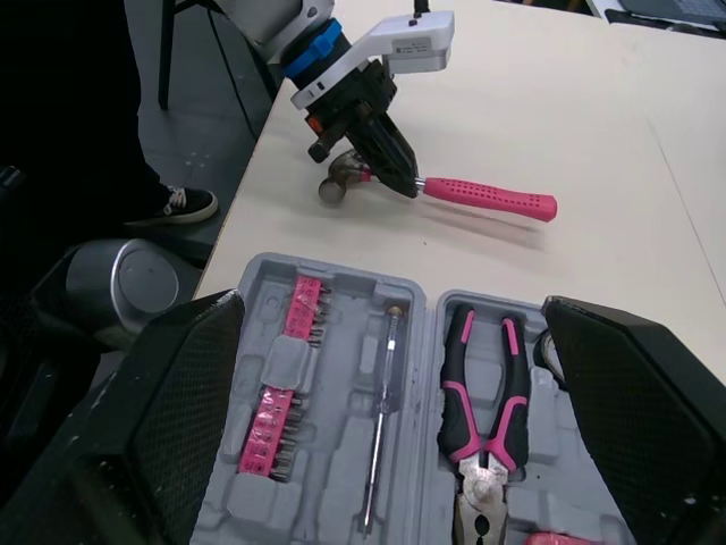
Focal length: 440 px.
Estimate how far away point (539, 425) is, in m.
0.25
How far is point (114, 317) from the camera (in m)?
0.35
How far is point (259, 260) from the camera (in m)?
0.29
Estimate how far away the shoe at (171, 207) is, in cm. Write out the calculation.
True size ≈ 9.5 cm
Edge pixels: (170, 186), (172, 224)
Apparent size = √((172 − 170)² + (224 − 186)²) = 38 px
Distance from the camera = focal length × true size ÷ apparent size = 440 × 9.5 ÷ 38 = 110.0 cm
